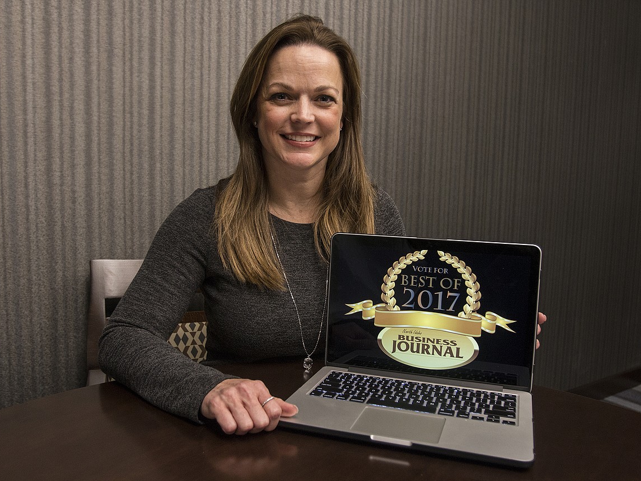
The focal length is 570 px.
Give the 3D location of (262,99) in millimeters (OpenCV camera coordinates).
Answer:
(-134, -326, 1314)

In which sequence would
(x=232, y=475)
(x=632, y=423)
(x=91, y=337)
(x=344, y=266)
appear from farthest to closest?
(x=91, y=337) > (x=344, y=266) > (x=632, y=423) > (x=232, y=475)

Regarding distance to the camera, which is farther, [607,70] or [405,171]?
[607,70]

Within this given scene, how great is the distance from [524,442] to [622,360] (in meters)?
3.36

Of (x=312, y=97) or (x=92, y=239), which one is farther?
(x=92, y=239)

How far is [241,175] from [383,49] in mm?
1276

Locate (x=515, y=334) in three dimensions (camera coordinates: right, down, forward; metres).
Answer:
(0.32, 0.15, 0.94)

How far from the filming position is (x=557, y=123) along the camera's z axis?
3040mm

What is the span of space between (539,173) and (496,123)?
1.38 feet

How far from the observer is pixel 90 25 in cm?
163

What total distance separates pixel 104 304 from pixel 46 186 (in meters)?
0.37

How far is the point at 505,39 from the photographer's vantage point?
9.05 feet

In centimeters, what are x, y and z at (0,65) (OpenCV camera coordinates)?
(-85, -46, 151)

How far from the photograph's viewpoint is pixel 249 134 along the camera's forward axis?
4.54 feet

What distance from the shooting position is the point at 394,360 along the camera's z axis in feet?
3.25

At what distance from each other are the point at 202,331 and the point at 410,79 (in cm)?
142

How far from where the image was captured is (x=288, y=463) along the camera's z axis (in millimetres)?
704

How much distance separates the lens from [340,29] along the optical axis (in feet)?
7.25

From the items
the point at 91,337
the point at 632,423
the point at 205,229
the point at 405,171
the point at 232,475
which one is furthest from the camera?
the point at 405,171

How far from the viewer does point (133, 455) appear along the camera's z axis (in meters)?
0.72

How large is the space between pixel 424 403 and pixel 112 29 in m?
1.41

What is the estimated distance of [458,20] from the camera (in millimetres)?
2584

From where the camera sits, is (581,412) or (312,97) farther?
(312,97)
